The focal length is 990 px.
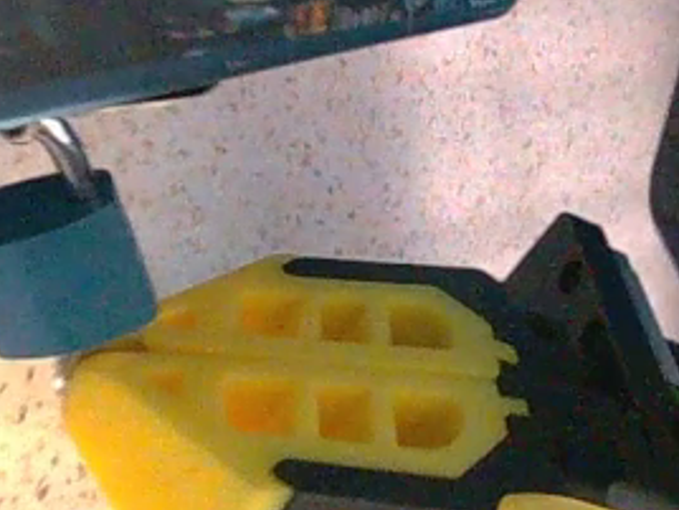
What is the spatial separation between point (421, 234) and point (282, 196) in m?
0.07

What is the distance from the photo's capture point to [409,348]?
6.24 inches

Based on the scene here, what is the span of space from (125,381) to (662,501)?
7.7 cm

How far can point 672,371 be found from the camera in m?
0.17

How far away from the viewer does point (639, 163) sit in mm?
494

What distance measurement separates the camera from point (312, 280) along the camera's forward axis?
0.552 feet

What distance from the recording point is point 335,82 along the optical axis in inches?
10.04

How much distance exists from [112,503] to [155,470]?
0.51 inches

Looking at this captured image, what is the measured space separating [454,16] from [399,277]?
49 millimetres

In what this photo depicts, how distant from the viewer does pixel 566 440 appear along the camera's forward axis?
0.15m

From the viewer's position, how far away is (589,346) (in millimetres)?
176

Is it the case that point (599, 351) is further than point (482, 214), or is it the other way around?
point (482, 214)

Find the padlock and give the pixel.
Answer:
(44, 267)

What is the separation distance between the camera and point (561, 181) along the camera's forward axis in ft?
1.32

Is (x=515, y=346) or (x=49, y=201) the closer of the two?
(x=49, y=201)

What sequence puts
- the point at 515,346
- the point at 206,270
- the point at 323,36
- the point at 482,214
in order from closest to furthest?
the point at 323,36
the point at 515,346
the point at 206,270
the point at 482,214

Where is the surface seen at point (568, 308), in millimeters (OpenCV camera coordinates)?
(40, 9, 185)

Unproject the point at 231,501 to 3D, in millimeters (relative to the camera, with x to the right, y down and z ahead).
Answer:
(-15, 33, 136)
